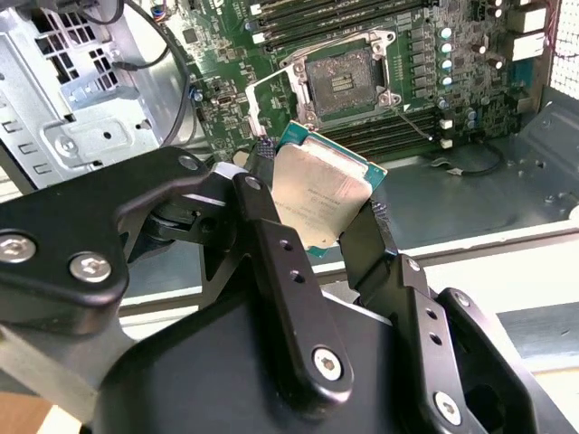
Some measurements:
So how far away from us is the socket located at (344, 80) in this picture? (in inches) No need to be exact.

~13 inches

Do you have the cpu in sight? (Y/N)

Y

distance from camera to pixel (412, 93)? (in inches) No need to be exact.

~13 inches

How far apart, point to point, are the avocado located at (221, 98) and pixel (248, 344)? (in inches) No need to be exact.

I can't find the avocado in this picture.

